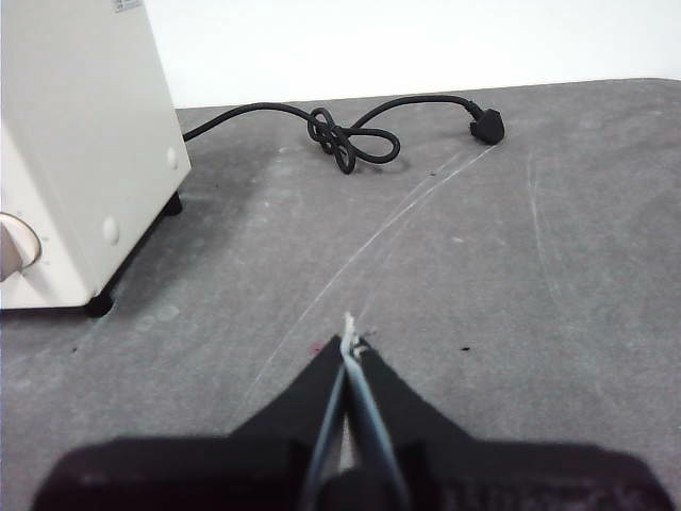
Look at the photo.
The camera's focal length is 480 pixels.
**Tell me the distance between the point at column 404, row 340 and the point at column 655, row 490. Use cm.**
24.2 cm

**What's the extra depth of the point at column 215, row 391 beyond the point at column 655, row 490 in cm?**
21.9 cm

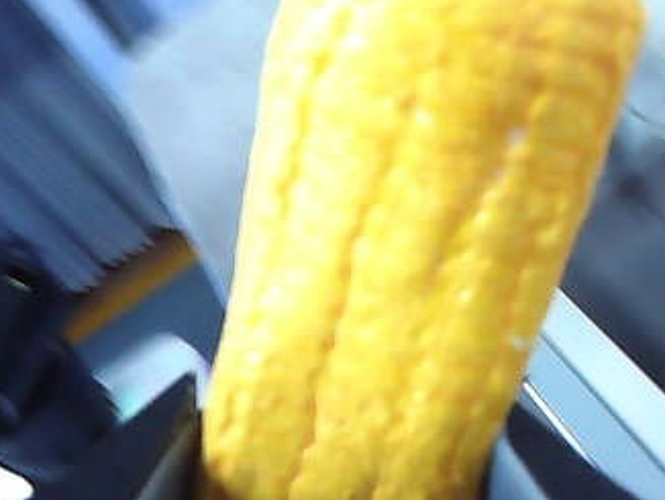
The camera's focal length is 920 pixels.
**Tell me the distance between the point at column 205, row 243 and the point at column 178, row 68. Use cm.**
24.0 cm

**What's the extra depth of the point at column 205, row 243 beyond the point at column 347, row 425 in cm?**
55.0 cm

